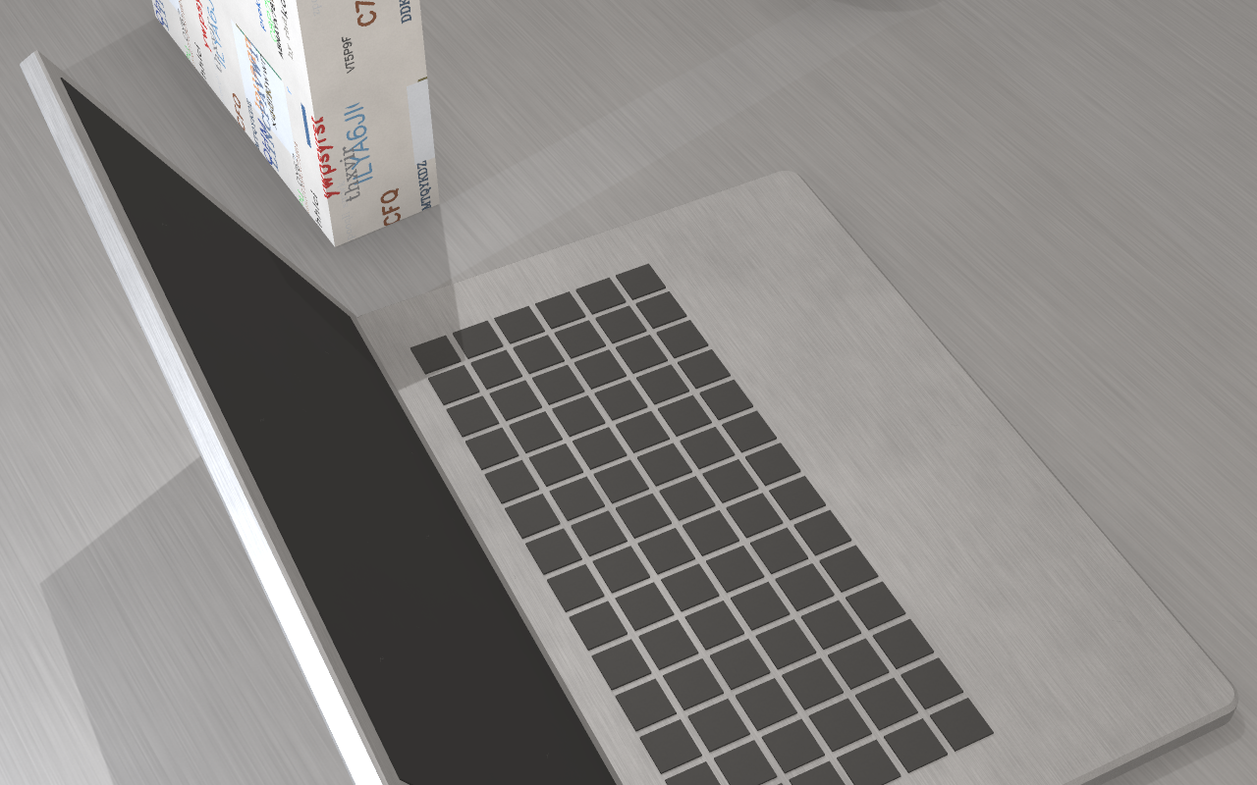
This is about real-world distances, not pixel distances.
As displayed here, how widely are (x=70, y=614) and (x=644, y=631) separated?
21.6 centimetres

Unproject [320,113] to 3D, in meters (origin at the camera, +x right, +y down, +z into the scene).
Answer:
(-0.128, -0.116, 0.790)

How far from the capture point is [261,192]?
87.0 cm

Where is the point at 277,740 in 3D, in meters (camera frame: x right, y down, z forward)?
(-0.125, 0.124, 0.676)

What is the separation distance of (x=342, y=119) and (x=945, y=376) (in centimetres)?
27.3

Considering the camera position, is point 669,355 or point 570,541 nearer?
point 570,541

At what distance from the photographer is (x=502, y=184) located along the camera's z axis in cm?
87.4

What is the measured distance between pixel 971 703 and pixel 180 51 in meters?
0.517

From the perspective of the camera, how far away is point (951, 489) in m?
0.738

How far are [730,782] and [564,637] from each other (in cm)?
8.4

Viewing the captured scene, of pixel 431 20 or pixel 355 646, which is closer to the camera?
pixel 355 646

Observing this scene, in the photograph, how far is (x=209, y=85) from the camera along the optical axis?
0.921m

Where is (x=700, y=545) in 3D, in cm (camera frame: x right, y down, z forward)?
(2.7, 5.8, 71.8)

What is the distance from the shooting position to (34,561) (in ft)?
2.393

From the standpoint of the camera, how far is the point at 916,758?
65.6cm

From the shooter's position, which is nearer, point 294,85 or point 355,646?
point 355,646

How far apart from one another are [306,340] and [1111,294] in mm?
354

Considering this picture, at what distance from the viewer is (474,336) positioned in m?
0.792

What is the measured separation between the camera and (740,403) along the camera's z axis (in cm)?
76.6

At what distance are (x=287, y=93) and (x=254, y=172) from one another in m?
0.079

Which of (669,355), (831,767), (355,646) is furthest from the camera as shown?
(669,355)

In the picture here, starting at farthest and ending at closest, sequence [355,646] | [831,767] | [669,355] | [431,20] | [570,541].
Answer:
1. [431,20]
2. [669,355]
3. [570,541]
4. [831,767]
5. [355,646]

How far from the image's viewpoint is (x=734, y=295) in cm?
80.9
